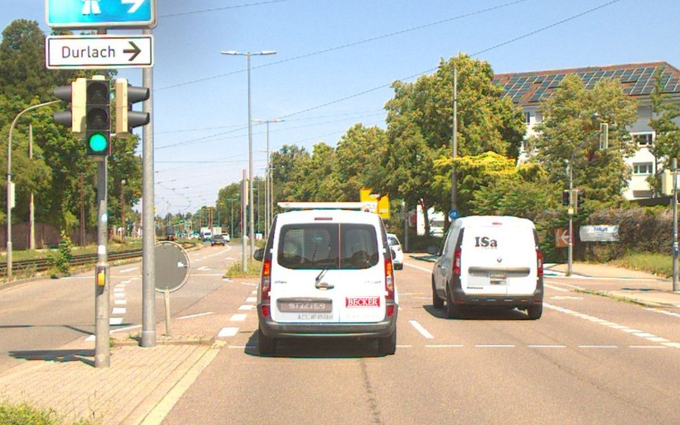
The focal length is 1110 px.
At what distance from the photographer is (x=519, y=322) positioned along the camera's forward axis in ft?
61.9

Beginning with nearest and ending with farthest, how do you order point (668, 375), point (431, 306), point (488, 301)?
point (668, 375) < point (488, 301) < point (431, 306)

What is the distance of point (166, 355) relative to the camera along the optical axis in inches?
530

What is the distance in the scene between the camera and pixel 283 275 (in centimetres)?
1318

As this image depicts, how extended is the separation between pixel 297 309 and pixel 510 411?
14.0ft

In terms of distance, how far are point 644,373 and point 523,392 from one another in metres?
2.12

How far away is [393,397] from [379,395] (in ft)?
0.47

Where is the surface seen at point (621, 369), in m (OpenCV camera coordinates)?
(3.15, 1.67, 12.41)

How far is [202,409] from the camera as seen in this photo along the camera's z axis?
9.58 m

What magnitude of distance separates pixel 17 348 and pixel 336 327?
493 cm

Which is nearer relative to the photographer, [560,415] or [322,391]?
[560,415]

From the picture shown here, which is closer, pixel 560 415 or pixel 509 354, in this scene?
pixel 560 415

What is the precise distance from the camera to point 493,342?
49.8ft

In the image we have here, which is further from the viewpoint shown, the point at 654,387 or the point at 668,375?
the point at 668,375

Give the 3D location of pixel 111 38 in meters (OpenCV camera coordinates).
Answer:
(-2.56, -1.86, 12.53)

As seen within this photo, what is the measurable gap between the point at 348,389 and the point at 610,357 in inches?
164

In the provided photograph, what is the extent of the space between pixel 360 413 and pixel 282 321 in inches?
155

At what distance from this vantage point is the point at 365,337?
13207 mm

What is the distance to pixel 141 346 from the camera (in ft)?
47.9

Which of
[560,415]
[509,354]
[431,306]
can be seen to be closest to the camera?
[560,415]

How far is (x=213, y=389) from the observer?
426 inches

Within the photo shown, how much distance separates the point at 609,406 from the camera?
9766mm

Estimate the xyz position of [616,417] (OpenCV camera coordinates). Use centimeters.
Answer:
(226, 160, 906)
